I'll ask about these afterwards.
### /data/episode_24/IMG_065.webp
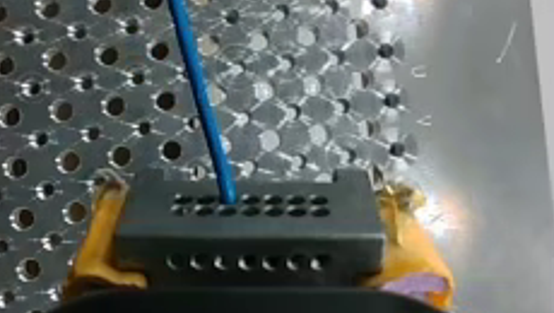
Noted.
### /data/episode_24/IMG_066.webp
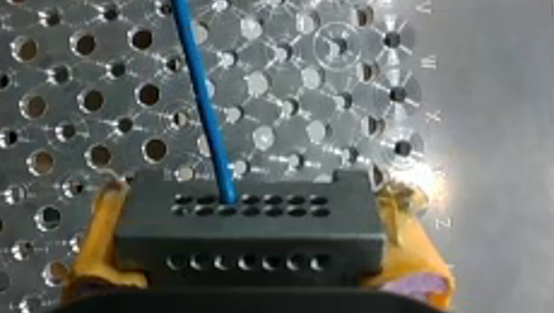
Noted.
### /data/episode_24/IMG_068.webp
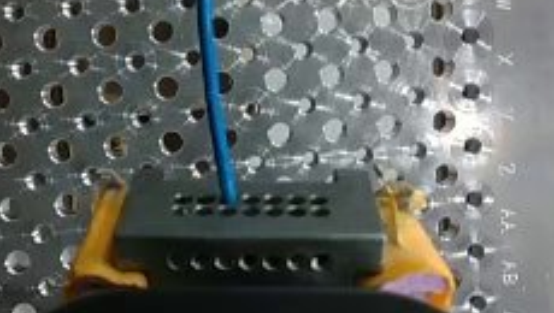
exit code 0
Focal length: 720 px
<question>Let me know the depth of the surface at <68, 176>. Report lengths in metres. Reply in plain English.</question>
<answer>Maybe 0.259 metres.</answer>
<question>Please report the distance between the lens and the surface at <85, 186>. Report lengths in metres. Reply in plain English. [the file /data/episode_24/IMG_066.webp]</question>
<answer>Its depth is about 0.252 metres.</answer>
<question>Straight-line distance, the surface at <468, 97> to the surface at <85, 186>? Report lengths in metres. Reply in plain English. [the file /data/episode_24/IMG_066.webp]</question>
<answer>Close to 0.142 metres.</answer>
